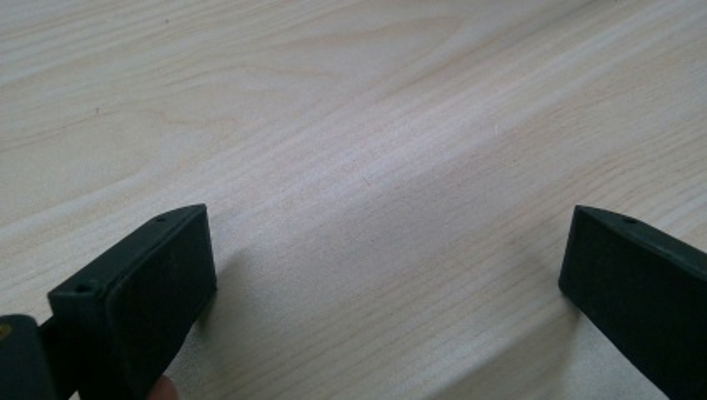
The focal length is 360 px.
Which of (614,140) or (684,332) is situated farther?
(614,140)

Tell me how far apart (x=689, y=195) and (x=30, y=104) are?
220 millimetres

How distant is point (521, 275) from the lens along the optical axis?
0.328 feet

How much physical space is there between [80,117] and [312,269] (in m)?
0.098

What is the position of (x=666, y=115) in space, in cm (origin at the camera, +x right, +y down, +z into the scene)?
(10.7, -2.9, 12.3)

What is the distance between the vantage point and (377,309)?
0.316 feet

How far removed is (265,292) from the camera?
98mm

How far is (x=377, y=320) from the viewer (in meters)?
0.095

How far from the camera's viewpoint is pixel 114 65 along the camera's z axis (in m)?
0.134

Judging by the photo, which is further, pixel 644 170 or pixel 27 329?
pixel 644 170

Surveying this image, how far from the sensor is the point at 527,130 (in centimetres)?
12.1

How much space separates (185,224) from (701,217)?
5.58 inches

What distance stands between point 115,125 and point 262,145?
0.052 m

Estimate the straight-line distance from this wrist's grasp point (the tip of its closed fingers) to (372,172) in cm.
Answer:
1.7

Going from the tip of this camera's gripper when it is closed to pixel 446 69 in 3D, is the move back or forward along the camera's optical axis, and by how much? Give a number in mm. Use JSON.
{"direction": "forward", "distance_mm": 19}

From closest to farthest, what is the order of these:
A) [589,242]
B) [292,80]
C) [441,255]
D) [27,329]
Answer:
1. [27,329]
2. [589,242]
3. [441,255]
4. [292,80]

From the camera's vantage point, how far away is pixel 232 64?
134mm

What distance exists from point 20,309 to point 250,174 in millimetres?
70

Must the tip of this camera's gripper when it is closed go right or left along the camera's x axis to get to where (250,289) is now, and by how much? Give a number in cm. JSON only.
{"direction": "left", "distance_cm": 3.8}

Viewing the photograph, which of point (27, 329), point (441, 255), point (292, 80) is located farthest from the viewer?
point (292, 80)

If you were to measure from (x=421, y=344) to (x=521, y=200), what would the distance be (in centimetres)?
5.3

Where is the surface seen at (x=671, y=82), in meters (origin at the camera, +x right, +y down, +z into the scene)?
(0.114, -0.042, 0.129)

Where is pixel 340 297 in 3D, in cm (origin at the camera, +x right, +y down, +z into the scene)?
(-0.3, 2.6, 9.8)

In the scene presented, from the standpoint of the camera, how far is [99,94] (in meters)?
0.128

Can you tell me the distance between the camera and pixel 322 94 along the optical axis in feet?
0.418

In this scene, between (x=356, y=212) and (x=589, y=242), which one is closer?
(x=589, y=242)

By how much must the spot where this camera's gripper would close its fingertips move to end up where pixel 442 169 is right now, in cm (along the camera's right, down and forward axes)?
(1.9, -1.7, 0.1)
